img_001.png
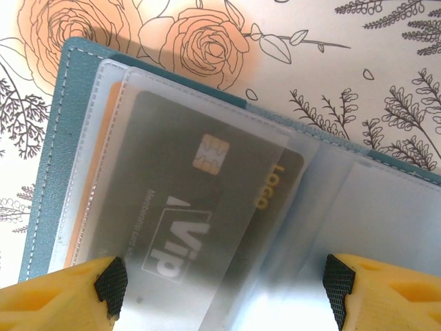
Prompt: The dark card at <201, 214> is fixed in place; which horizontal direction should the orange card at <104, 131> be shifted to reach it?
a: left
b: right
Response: b

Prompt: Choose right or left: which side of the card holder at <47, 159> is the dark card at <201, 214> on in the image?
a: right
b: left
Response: a

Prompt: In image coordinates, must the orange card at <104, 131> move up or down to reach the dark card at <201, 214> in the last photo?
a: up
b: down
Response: b

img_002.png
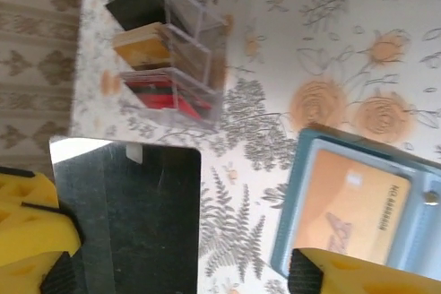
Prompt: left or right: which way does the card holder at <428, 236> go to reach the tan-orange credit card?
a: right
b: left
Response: b

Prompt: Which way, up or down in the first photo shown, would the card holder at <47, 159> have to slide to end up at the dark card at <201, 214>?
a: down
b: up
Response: a

